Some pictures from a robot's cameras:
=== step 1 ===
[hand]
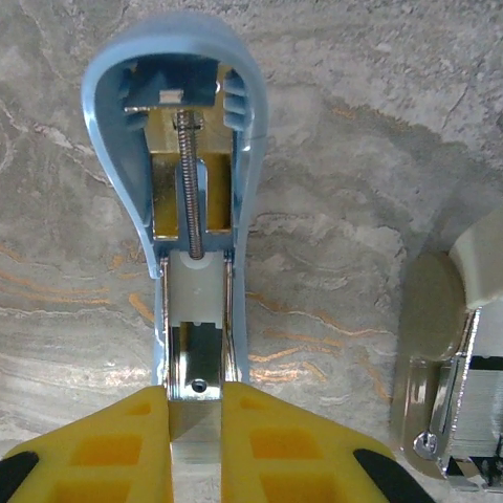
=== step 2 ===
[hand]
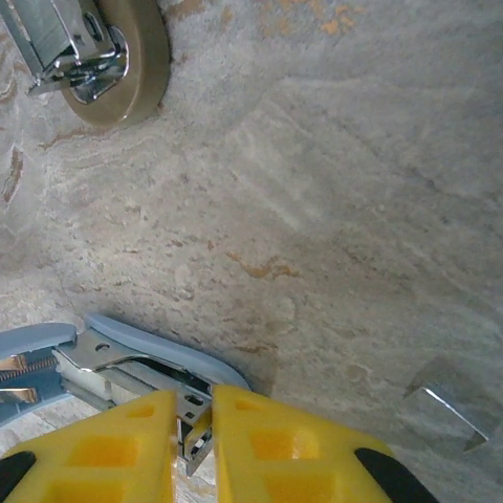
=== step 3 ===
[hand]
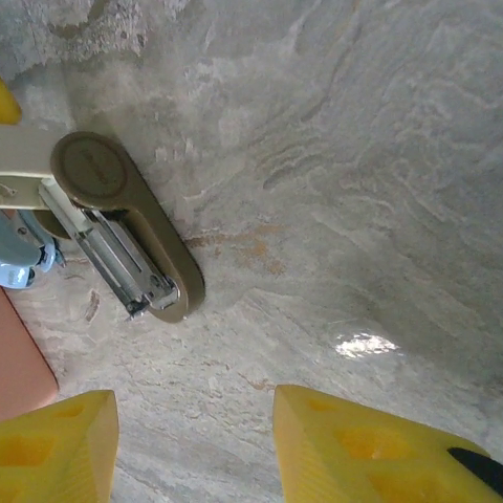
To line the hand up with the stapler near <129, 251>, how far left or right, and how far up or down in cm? 2.0 to the left, 1.9 up
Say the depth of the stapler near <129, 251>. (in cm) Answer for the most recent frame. 12.4
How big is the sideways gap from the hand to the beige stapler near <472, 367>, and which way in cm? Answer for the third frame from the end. 6.4 to the right
